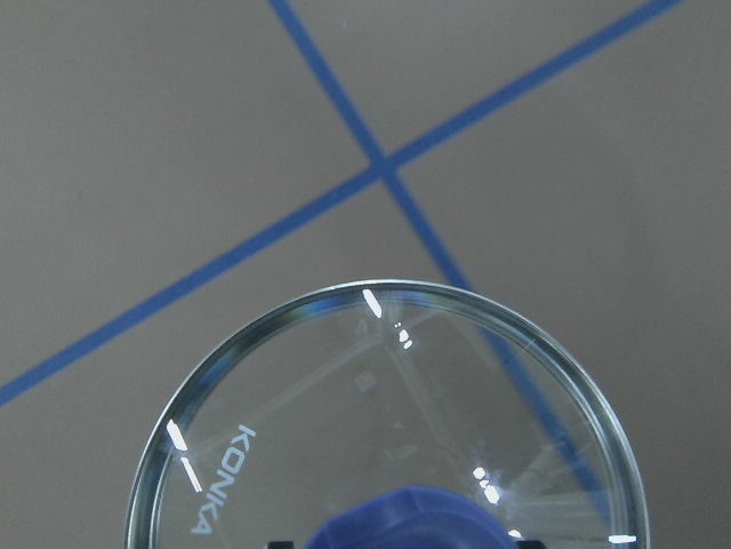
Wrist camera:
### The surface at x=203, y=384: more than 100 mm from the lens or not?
Yes

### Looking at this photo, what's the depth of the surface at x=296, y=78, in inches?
12.2 in

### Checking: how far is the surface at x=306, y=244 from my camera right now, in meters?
0.305 m

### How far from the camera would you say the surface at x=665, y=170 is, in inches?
11.8 in

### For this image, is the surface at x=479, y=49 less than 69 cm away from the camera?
Yes

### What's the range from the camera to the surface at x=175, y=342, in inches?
12.0 in

